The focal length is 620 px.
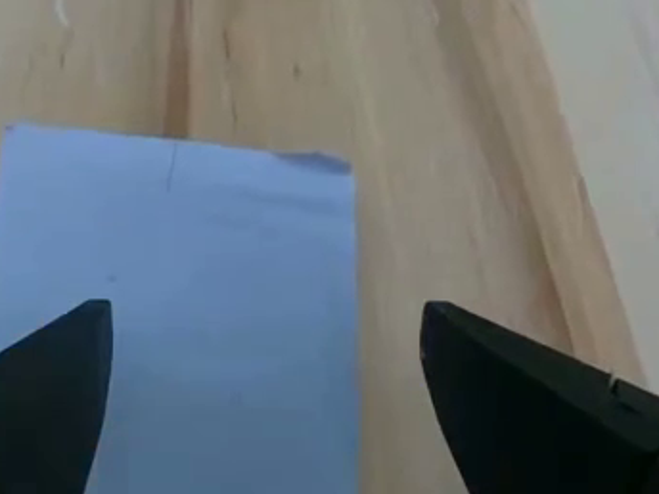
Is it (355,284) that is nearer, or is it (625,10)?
(355,284)

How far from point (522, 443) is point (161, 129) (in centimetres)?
10.5

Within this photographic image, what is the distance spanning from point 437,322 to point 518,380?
0.023m

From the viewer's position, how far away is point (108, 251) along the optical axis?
128 millimetres

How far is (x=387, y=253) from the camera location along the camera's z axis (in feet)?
0.475

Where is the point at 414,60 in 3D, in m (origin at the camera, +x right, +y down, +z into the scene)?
(0.022, -0.050, 0.170)

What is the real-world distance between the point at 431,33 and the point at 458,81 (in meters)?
0.017

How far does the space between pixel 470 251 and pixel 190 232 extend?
64 millimetres

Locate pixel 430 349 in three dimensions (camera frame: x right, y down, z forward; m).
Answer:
(0.016, 0.017, 0.109)

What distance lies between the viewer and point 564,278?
5.93 inches

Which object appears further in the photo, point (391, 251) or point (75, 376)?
point (391, 251)

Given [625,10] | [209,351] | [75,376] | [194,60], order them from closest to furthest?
[75,376]
[209,351]
[194,60]
[625,10]

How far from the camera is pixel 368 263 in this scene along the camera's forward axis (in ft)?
0.469

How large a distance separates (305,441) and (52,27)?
123 millimetres

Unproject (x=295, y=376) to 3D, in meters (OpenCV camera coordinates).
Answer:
(-0.007, 0.026, 0.128)

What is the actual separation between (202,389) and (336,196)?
5.2cm

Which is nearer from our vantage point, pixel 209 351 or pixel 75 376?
pixel 75 376

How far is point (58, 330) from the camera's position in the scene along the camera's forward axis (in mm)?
85

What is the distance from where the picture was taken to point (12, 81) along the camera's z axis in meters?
0.145

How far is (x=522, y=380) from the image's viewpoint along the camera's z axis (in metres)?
0.084

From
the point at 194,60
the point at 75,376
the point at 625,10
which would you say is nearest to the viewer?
the point at 75,376

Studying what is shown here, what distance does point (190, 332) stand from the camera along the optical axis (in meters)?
0.126

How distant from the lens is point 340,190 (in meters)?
0.143
